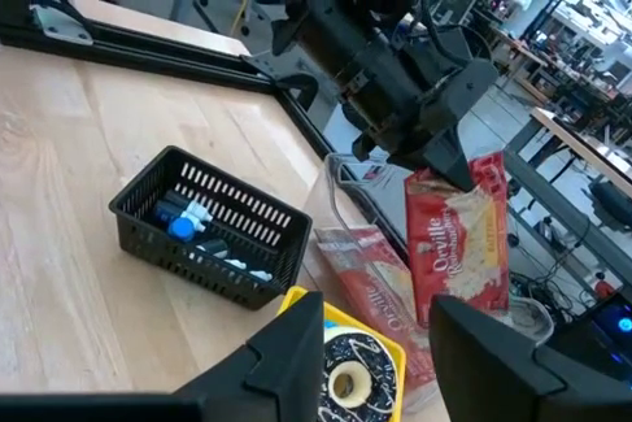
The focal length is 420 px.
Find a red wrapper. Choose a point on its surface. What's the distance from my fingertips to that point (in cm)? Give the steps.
Where the fingertips would meet: at (375, 308), depth ≈ 10.9 cm
Red wrapper: at (457, 247), depth ≈ 35.6 cm
Forward = object depth − fingertip depth = 35.6 − 10.9 = 24.7 cm
Right of the fingertips ≈ 9.4 cm
Down from the fingertips ≈ -0.9 cm
Total distance = √(forward² + right² + down²) = √(24.7² + 9.4² + (-0.9)²) = 26.4 cm
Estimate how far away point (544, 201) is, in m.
2.404
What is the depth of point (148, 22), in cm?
63.6
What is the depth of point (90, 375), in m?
0.273
